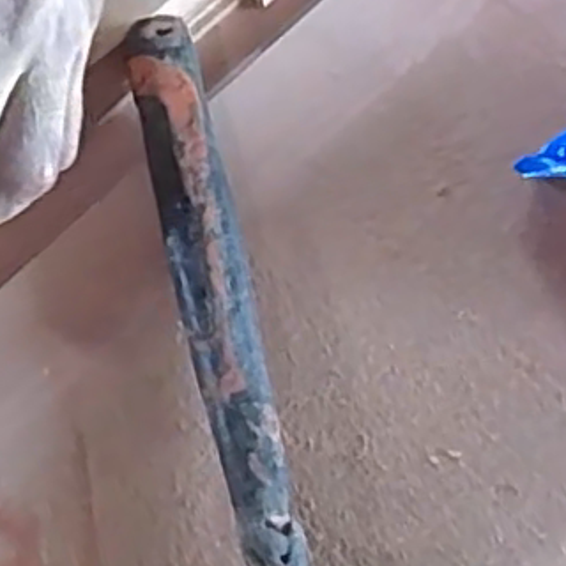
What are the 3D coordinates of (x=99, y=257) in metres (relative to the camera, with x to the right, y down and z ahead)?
(-0.064, -0.009, 0.348)

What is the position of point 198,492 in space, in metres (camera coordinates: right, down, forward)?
(-0.028, 0.069, 0.331)

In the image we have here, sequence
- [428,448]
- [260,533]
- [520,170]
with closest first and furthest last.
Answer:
[260,533], [428,448], [520,170]

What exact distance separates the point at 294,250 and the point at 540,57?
129 mm

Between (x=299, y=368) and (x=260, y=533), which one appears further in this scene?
(x=299, y=368)

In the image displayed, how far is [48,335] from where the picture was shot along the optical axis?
33.9 cm

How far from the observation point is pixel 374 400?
348mm

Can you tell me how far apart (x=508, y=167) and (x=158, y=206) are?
131 mm

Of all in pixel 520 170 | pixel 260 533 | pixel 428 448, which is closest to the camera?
pixel 260 533

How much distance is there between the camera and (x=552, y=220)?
37.9 centimetres

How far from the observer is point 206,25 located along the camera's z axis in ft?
1.317

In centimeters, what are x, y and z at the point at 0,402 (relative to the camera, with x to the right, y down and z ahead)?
(-9.4, 4.0, 33.1)

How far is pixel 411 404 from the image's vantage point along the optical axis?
13.69 inches

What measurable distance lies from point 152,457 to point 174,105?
123 mm

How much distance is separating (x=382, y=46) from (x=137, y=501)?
0.196m

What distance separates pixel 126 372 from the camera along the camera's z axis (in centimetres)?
34.1

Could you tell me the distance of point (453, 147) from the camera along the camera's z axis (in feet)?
1.263

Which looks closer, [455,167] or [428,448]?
[428,448]

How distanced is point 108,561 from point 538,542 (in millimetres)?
140

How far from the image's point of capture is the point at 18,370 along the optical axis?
33.4cm

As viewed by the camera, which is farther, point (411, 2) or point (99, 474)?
point (411, 2)

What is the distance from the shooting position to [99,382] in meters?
0.338

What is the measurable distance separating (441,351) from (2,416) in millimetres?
151
